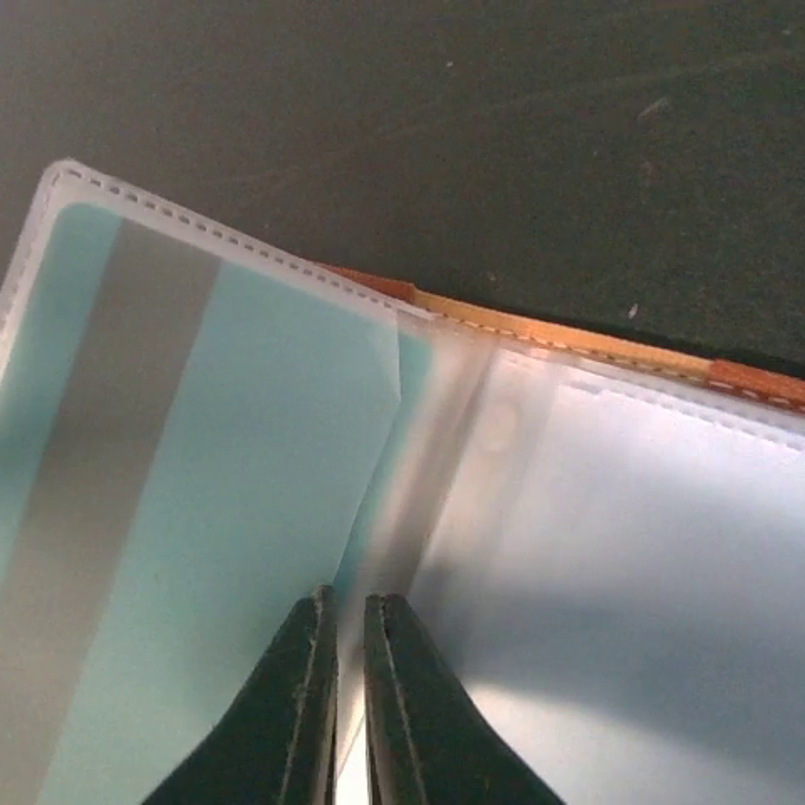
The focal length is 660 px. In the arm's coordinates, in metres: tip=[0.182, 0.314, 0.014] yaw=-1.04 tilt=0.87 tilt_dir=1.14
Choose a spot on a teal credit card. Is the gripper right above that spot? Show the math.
Teal credit card: pixel (173, 462)
Spot straight below the gripper: (351, 633)
Offset right in the image ≈ -0.009 m
Offset up in the image ≈ 0.023 m
Image right, in the arm's axes = (cos(yaw), sin(yaw)) = (cos(-1.04), sin(-1.04)) = (0.506, -0.862)
Image up, in the arm's axes = (-sin(yaw), cos(yaw)) = (0.862, 0.506)
Move = offset right · image right + offset up · image up = -0.009 · (0.506, -0.862) + 0.023 · (0.862, 0.506) = (0.015, 0.019) m
Target = tip + move = (0.182, 0.314) + (0.015, 0.019) = (0.197, 0.333) m
Distance to move = √(0.015² + 0.019²) = 0.024 m
Lined up (within 0.02 m)? 0.024 ≥ 0.02, so no
